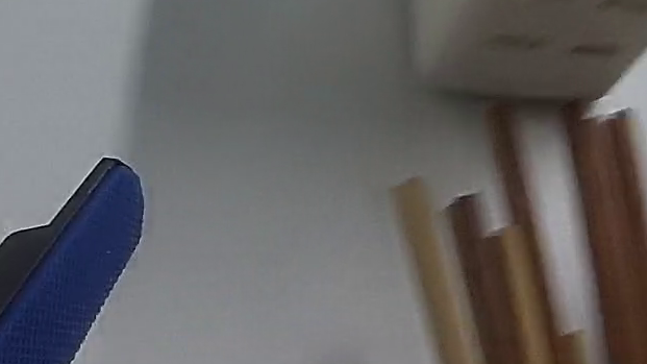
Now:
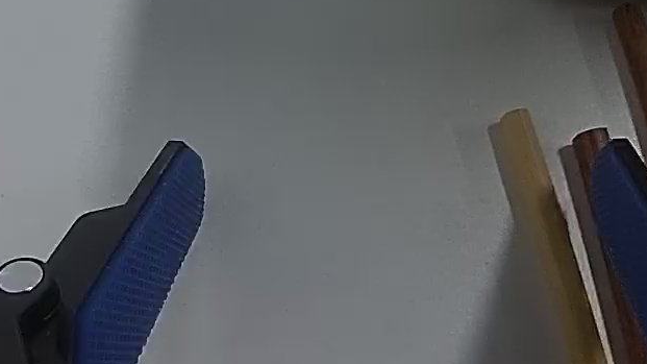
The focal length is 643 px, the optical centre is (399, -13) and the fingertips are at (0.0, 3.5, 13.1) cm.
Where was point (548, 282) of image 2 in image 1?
[436, 323]
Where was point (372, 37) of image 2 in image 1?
[308, 117]
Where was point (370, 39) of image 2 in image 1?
[306, 118]
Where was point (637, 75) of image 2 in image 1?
[504, 157]
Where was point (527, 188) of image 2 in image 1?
[420, 242]
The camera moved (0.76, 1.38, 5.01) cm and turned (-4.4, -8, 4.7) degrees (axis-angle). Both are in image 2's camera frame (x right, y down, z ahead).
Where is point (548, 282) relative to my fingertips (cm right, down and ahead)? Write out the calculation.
In image 1: (436, 323)
Lens distortion: too large to triangulate
Estimated depth ≈ 11.1 cm
Right of the camera ≈ 2.8 cm
Down from the camera ≈ 5.6 cm
Offset = (right, down, depth) - fingertips = (2.8, 5.6, 11.1) - (0.0, 3.5, 13.1) = (2.8, 2.1, -2.0) cm
Would closing now pinch that exact spot? maybe
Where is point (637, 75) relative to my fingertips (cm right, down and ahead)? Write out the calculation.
In image 1: (504, 157)
Lens distortion: too large to triangulate
Estimated depth ≈ 13.9 cm
Right of the camera ≈ 5.4 cm
Down from the camera ≈ 2.0 cm
Offset = (right, down, depth) - fingertips = (5.4, 2.0, 13.9) - (0.0, 3.5, 13.1) = (5.4, -1.5, 0.8) cm
Would closing now pinch that exact spot? no
